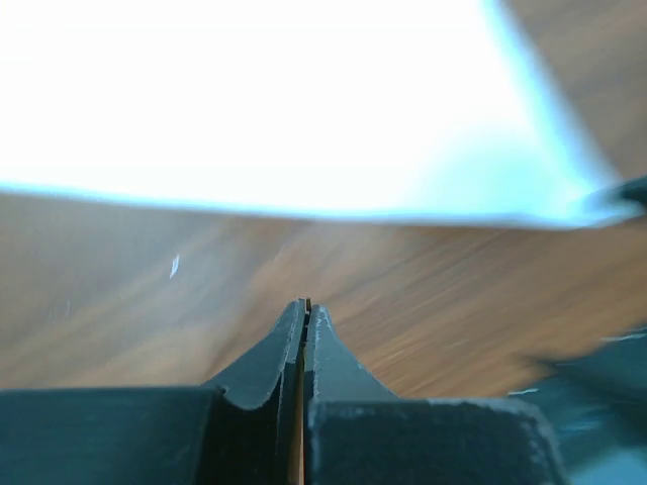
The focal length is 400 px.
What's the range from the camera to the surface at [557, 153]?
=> Relative to the camera, the surface at [557, 153] sits at a depth of 27.0 centimeters.
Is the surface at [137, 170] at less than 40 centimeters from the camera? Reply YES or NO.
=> YES
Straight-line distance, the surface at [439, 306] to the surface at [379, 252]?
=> Going straight from the surface at [439, 306] to the surface at [379, 252] covers 6.6 centimeters.
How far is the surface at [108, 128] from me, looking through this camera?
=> The surface at [108, 128] sits 22.1 centimeters from the camera.
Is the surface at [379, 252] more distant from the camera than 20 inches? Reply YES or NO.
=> NO
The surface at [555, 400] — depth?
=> In camera coordinates, the surface at [555, 400] has a depth of 33.7 centimeters.
